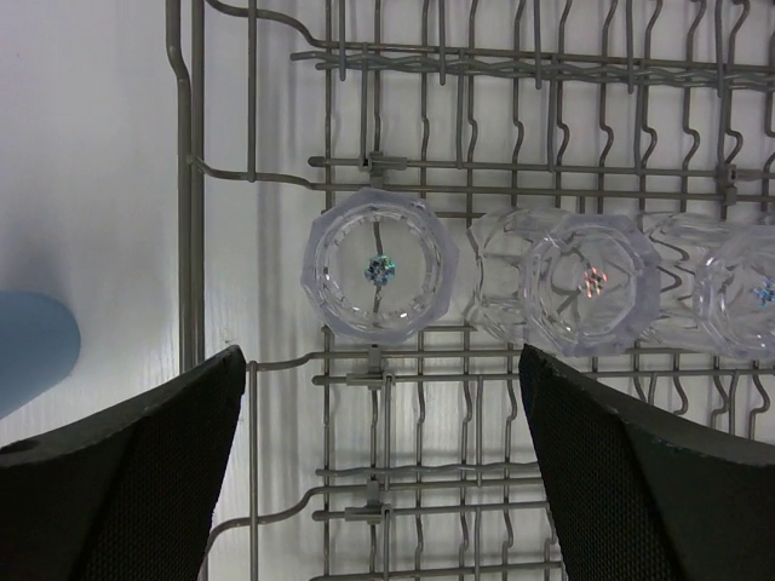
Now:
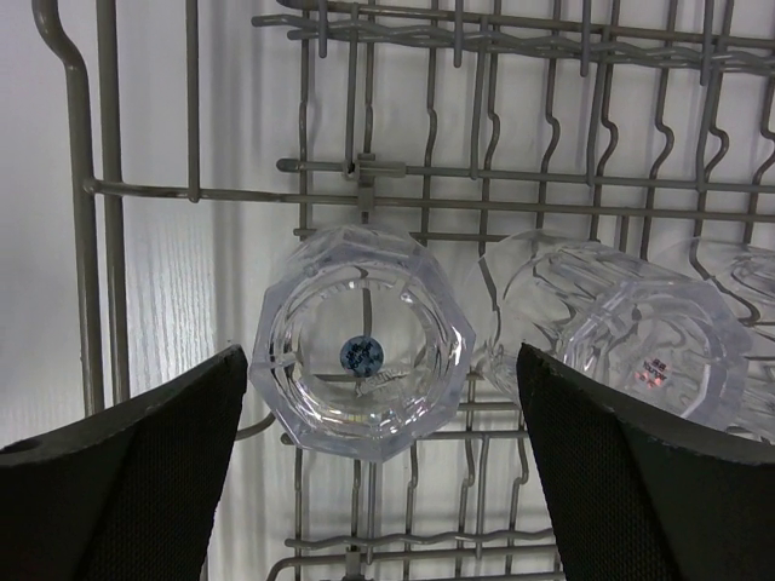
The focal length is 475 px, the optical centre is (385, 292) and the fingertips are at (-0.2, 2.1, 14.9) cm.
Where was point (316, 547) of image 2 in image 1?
[342, 475]
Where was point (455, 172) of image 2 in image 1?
[445, 164]
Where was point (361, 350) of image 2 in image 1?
[379, 265]
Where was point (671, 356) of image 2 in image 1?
[605, 272]
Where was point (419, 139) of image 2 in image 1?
[416, 141]
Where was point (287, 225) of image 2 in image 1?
[316, 208]
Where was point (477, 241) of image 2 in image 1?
[465, 218]
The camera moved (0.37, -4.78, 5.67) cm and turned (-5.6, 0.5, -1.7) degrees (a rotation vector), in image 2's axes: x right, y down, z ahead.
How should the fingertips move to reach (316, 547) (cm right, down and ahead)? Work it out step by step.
In image 1: (342, 475)
Lens distortion: small
Corrected for the turn = (342, 475) rotated by (5.6, -0.5, 1.7) degrees = (335, 422)
Shift in y = 422 - 547 = -125 px
Pixels from centre = 422 - 292 = 130 px
Depth = (focal length × move down - pixels from centre × move ahead) / shift = (475 × (-4.78) - 130 × 5.67) / (-125) = (-2270.5 - 737.1) / (-125) = -3007.6 / (-125) = 24.1 cm
Right of the camera ≈ -3.5 cm
Down from the camera ≈ 13.1 cm
Offset = (right, down, depth) - fingertips = (-3.5, 13.1, 24.1) - (-0.2, 2.1, 14.9) = (-3.3, 11.0, 9.2) cm
Is that point where the fingertips would close? no
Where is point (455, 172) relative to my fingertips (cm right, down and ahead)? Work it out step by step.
In image 1: (445, 164)
Lens distortion: small
Corrected for the turn = (445, 164) rotated by (5.6, -0.5, 1.7) degrees = (447, 115)
Shift in y = 115 - 172 = -57 px
Pixels from centre = 115 - 292 = -177 px
Depth = (focal length × move down - pixels from centre × move ahead) / shift = (475 × (-4.78) - (-177) × 5.67) / (-57) = (-2270.5 - (-1003.59)) / (-57) = -1266.91 / (-57) = 22.2 cm
Right of the camera = (x - centre x) × depth / focal length = (455 - 385) × 22.2 / 475 = 3.3 cm
Down from the camera = (y - centre y) × depth / focal length = (172 - 292) × 22.2 / 475 = -5.6 cm
Offset = (right, down, depth) - fingertips = (3.3, -5.6, 22.2) - (-0.2, 2.1, 14.9) = (3.5, -7.7, 7.3) cm
Is that point where the fingertips would close? no
